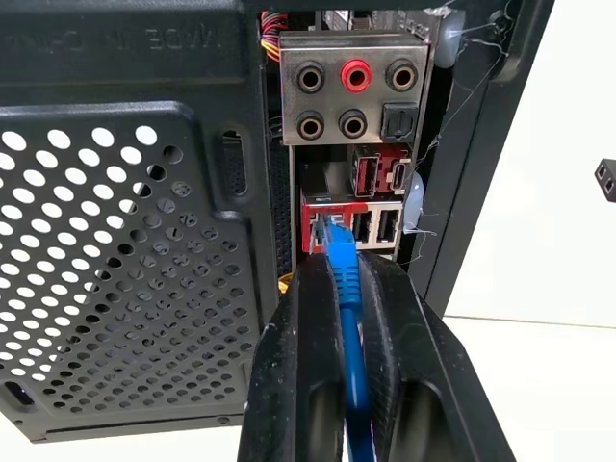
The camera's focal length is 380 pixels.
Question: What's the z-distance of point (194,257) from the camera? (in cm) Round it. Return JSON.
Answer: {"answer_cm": 13}

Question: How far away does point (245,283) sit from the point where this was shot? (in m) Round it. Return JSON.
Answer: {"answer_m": 0.14}

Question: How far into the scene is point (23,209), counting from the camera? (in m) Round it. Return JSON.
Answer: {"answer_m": 0.11}

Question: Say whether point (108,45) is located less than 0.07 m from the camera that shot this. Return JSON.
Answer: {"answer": false}

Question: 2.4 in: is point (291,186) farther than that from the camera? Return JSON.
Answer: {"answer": true}

